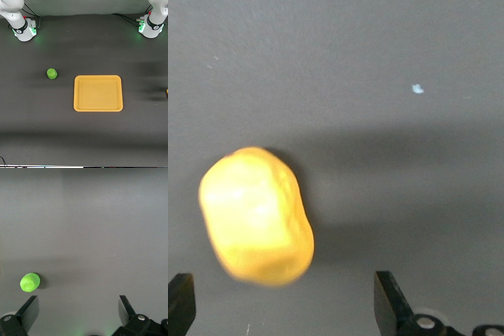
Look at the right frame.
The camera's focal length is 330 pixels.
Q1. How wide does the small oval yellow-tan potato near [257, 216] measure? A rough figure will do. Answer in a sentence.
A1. The true width of the small oval yellow-tan potato near [257, 216] is 60 mm.

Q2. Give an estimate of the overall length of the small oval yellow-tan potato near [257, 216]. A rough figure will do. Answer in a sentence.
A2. The span of the small oval yellow-tan potato near [257, 216] along its longest direction is 86 mm.

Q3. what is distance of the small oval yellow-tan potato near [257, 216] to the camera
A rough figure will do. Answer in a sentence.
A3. Relative to the camera, the small oval yellow-tan potato near [257, 216] sits at a depth of 188 mm.

